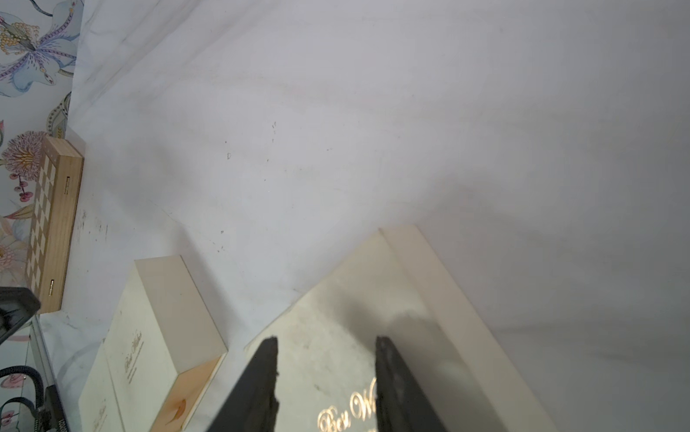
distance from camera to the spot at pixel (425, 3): 0.126 m
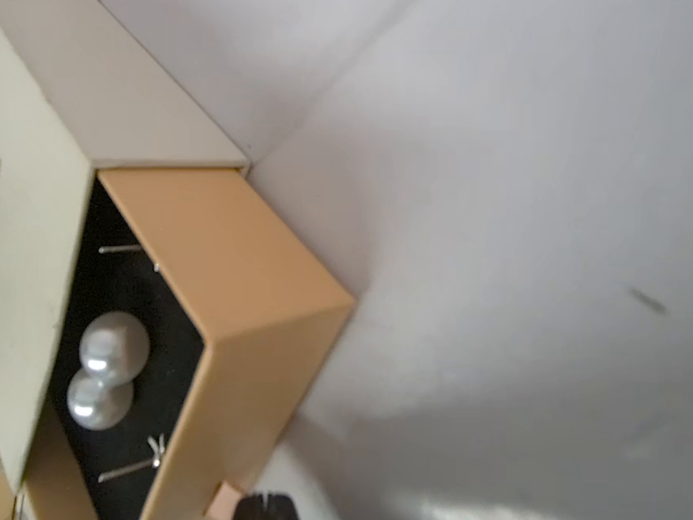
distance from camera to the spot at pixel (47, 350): 0.102 m
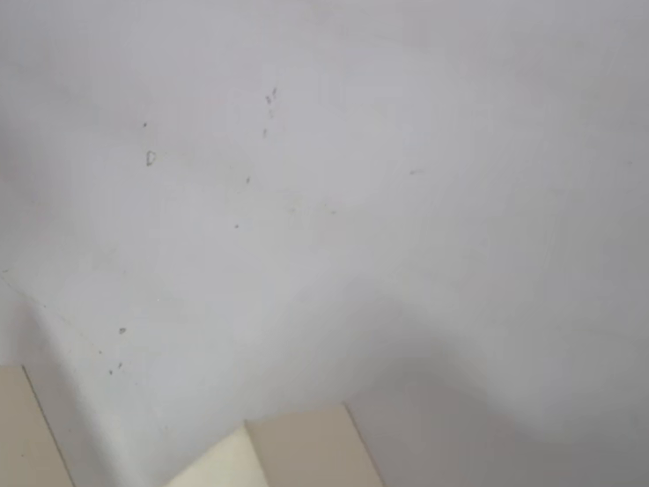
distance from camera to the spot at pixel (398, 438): 0.126 m
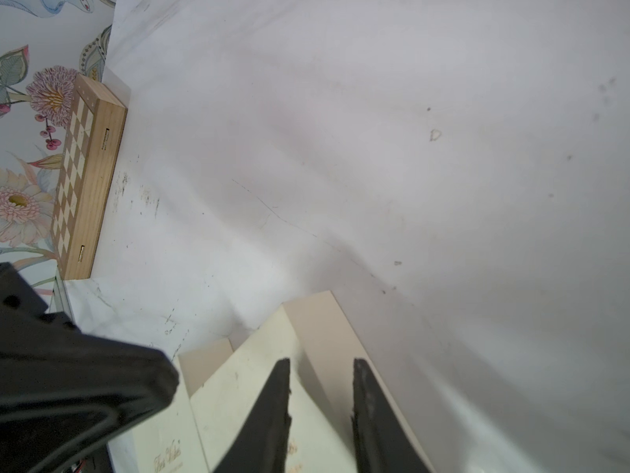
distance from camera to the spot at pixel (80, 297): 0.417 m
